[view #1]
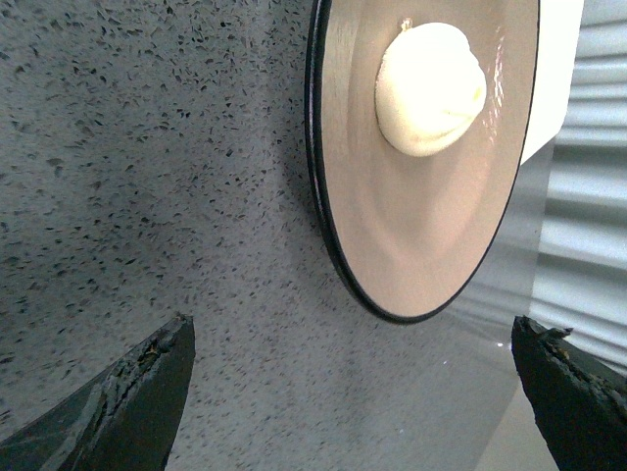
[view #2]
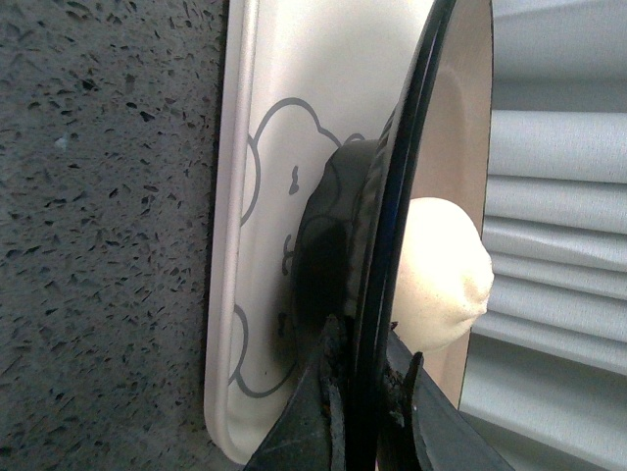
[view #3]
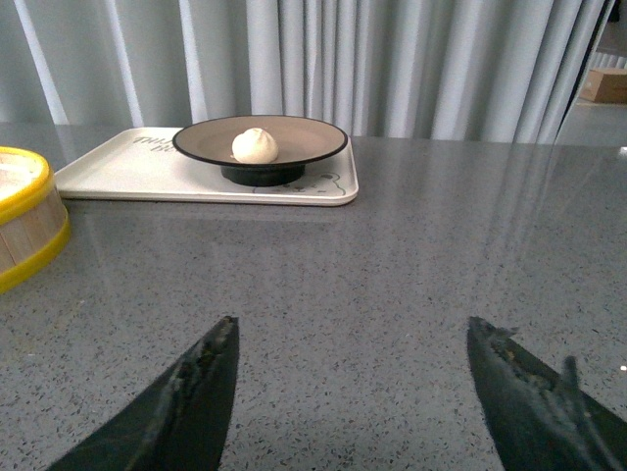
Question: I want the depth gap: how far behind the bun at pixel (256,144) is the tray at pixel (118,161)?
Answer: about 3.9 inches

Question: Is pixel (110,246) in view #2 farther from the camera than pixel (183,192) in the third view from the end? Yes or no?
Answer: no

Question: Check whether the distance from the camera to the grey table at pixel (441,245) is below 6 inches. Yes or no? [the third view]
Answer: no

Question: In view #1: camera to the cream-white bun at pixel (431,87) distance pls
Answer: about 6.3 inches

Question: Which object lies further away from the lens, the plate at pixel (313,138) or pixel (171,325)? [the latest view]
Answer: the plate at pixel (313,138)

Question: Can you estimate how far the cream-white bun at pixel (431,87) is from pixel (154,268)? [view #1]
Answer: about 5.1 inches

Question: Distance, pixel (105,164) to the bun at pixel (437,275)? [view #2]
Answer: about 4.1 inches

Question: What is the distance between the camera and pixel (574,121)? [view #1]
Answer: about 21.4 inches

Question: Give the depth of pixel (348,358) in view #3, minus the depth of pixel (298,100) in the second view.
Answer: 4.7 inches

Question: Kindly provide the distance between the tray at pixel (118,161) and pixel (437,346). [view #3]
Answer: about 20.7 inches

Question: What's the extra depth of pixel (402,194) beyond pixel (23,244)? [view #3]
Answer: about 6.9 inches

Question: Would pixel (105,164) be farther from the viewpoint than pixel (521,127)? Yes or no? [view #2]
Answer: no

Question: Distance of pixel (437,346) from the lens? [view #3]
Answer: about 10.6 inches

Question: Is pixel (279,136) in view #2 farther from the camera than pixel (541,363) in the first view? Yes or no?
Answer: yes

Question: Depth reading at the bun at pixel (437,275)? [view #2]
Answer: about 5.2 inches

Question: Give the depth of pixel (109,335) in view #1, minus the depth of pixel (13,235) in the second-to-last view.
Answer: 2.4 inches

